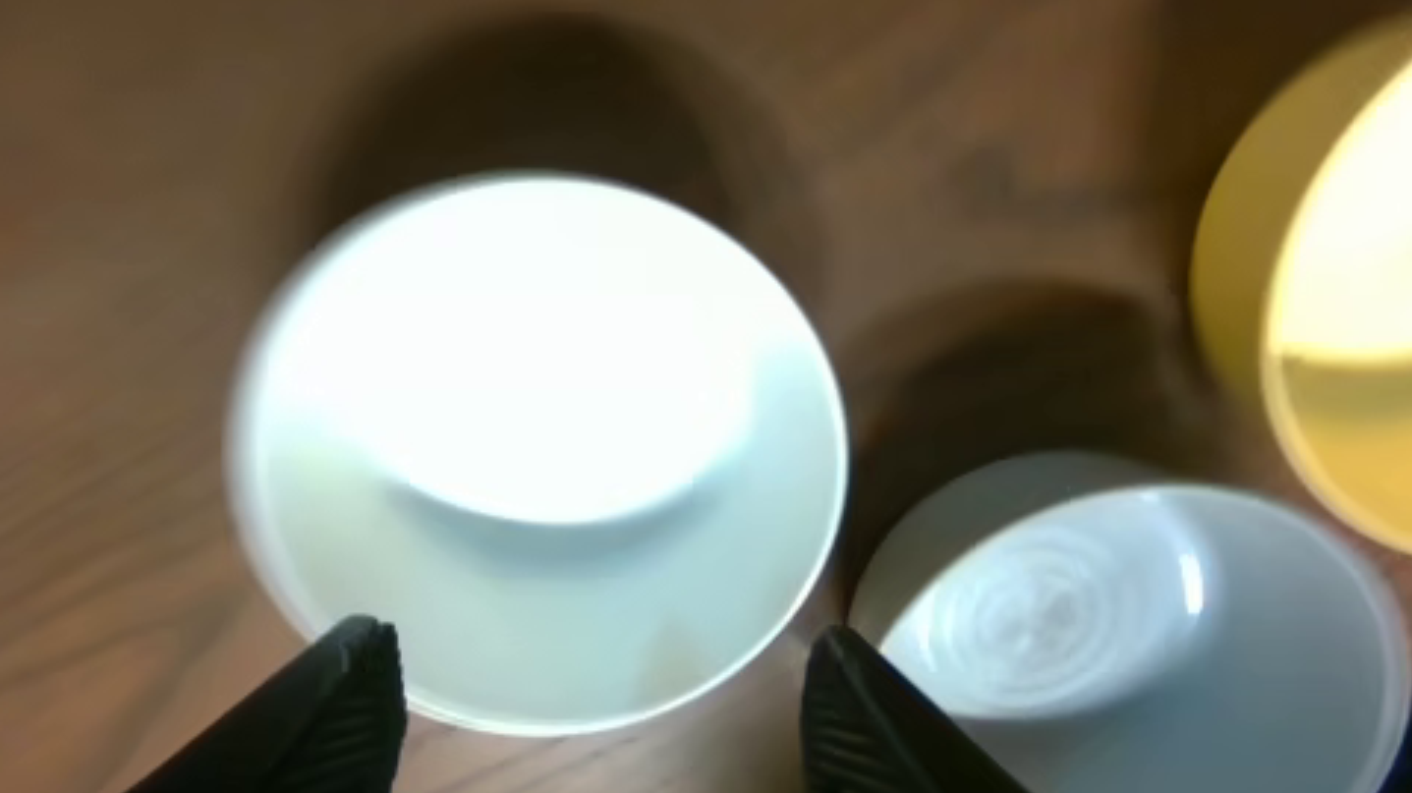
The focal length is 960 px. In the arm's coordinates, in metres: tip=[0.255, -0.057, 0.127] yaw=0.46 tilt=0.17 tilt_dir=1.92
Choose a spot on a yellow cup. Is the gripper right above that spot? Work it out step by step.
Yellow cup: pixel (1369, 246)
Spot straight below the gripper: (581, 348)
Gap right in the picture ≈ 0.184 m
Gap up in the picture ≈ 0.026 m
Picture right, in the arm's axes = (cos(yaw), sin(yaw)) = (cos(0.46), sin(0.46)) = (0.896, 0.444)
Picture up, in the arm's axes = (-sin(yaw), cos(yaw)) = (-0.444, 0.896)
Move = gap right × picture right + gap up × picture up = 0.184 × (0.896, 0.444) + 0.026 × (-0.444, 0.896) = (0.153, 0.105) m
New position = tip + move = (0.255, -0.057) + (0.153, 0.105) = (0.408, 0.048) m
Length of the move = √(0.153² + 0.105²) = 0.186 m
Lined up (within 0.02 m)? 0.186 ≥ 0.02, so no
